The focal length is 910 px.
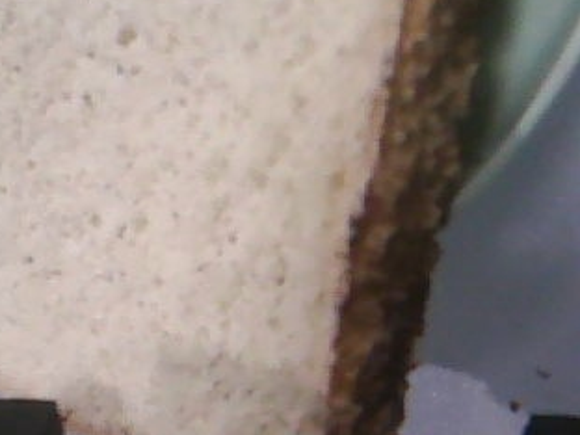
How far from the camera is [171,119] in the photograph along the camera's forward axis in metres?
0.125

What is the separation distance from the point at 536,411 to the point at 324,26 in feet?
0.220

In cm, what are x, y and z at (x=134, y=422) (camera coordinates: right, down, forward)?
(-2.2, 2.9, 12.9)

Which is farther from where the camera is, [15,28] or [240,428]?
[15,28]

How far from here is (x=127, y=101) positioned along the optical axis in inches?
5.15

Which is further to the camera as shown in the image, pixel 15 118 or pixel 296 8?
pixel 15 118

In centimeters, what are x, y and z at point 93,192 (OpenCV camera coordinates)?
(-2.9, -0.4, 13.6)

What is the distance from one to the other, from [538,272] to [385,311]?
34 mm

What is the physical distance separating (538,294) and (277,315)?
0.042 m

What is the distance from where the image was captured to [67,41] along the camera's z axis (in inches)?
5.47

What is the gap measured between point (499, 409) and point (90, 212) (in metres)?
0.069

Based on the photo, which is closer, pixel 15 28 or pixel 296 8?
pixel 296 8

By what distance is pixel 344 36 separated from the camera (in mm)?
104

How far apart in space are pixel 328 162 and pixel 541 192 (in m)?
0.038

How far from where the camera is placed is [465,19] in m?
0.104

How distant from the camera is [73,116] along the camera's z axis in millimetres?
138

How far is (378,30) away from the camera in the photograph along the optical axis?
0.100m

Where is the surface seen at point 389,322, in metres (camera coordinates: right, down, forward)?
(0.012, 0.012, 0.107)

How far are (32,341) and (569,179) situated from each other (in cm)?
8.5

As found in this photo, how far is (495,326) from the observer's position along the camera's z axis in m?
0.136

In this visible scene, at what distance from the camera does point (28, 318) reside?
146 mm
